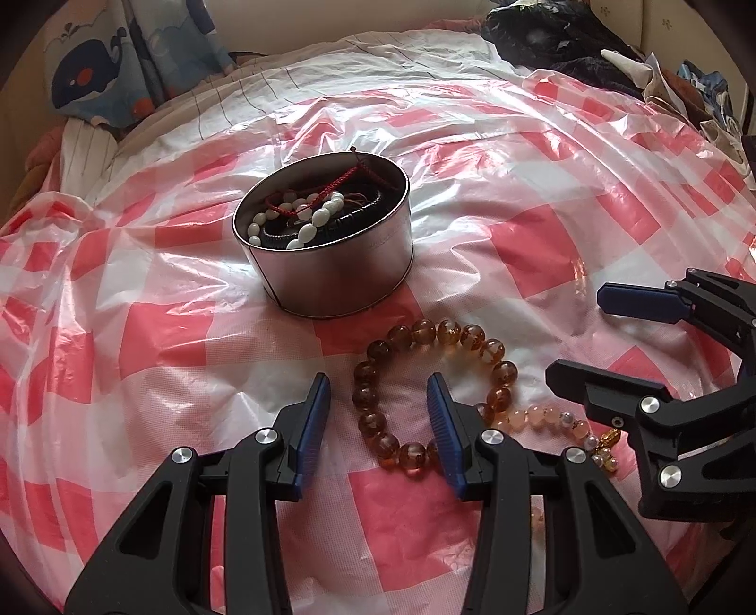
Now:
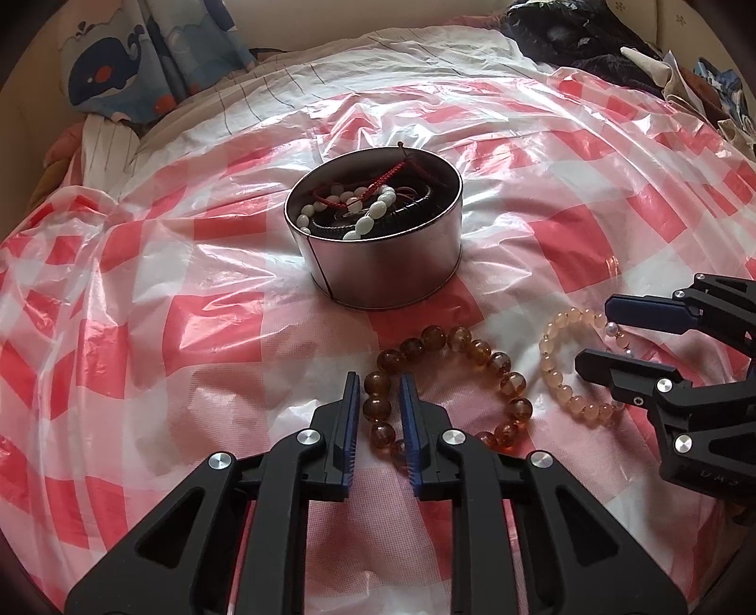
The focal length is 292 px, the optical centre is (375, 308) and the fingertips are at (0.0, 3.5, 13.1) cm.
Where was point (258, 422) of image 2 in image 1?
[202, 425]
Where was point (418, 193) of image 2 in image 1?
[367, 199]
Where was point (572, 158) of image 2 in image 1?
[539, 159]
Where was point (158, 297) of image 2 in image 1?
[117, 305]
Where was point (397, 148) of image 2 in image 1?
[350, 153]
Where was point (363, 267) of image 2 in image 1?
[306, 276]
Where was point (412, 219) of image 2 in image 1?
[355, 225]
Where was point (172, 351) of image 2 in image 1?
[129, 357]
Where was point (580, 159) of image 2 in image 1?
[547, 159]
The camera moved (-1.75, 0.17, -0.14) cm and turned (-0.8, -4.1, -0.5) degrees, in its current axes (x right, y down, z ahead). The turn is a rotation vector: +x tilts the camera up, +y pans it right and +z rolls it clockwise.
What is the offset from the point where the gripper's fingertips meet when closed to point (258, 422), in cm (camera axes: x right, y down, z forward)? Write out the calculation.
Same point in image 1: (202, 425)
Lens distortion: too large to triangulate
Estimated depth ≈ 11.1 cm
Right of the camera ≈ -5.0 cm
Down from the camera ≈ 4.9 cm
From the fingertips = (right, down, depth) - fingertips = (-5.0, 4.9, 11.1) - (0.0, 3.5, 13.1) = (-5.0, 1.4, -2.0) cm
If I closed now, would that point be between the fingertips? no
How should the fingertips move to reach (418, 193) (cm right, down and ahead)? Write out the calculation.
Same point in image 1: (367, 199)
Lens distortion: too large to triangulate
Estimated depth ≈ 16.5 cm
Right of the camera ≈ 2.6 cm
Down from the camera ≈ -6.9 cm
From the fingertips = (right, down, depth) - fingertips = (2.6, -6.9, 16.5) - (0.0, 3.5, 13.1) = (2.6, -10.4, 3.4) cm
If I closed now, would that point be between the fingertips? no
